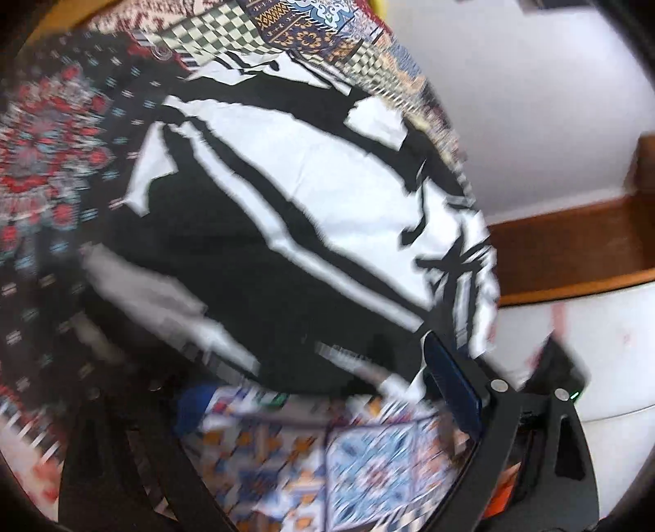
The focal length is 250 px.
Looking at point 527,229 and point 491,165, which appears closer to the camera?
point 491,165

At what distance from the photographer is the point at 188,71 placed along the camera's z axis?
129 mm

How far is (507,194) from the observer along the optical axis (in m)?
1.74

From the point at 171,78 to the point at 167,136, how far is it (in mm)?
64

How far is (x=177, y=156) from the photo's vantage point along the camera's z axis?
11.5cm

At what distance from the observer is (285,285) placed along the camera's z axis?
134 mm

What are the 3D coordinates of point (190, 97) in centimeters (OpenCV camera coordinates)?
(-9.4, -11.4, 12.5)

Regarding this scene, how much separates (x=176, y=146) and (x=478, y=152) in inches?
75.87

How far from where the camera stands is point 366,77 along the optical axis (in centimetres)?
33.6

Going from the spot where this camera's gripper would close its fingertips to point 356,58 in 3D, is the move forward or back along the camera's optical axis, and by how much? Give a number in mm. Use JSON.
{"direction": "forward", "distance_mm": 189}

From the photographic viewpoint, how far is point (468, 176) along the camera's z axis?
1.72 metres

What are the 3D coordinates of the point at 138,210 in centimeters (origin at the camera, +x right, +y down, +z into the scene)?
(-9.7, -2.8, 10.0)

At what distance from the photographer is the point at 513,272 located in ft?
5.36

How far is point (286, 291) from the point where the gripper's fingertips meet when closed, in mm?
30

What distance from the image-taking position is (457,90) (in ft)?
3.48

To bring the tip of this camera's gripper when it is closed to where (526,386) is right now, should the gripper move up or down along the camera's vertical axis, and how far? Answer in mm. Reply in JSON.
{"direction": "down", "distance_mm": 77}

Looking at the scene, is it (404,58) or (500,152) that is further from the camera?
(500,152)

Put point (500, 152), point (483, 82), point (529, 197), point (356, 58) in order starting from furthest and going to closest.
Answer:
point (529, 197)
point (500, 152)
point (483, 82)
point (356, 58)

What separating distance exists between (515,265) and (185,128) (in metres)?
2.23

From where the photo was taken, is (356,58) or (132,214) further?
(356,58)

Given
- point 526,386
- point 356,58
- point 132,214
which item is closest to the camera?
point 132,214

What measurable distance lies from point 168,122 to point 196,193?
2.16 inches

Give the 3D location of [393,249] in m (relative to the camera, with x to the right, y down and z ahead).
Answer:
(0.049, -0.011, 0.185)

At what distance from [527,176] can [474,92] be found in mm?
909

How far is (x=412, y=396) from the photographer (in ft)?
0.52

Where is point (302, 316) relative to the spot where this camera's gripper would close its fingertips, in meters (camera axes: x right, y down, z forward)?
(-0.014, -0.007, 0.004)

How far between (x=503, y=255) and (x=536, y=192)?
0.67 metres
